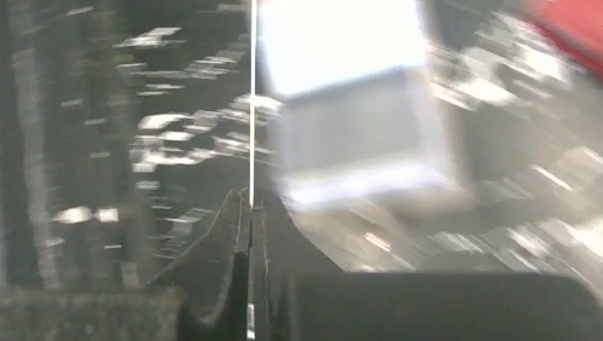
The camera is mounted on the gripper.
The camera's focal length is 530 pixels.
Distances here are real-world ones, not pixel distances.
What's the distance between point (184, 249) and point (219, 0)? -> Approx. 17.9 cm
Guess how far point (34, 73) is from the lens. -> Approx. 42.5 cm
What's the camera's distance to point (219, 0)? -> Approx. 36.4 cm
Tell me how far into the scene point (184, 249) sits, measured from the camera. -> Approx. 36.8 cm
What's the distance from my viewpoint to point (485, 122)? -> Approx. 30.3 cm
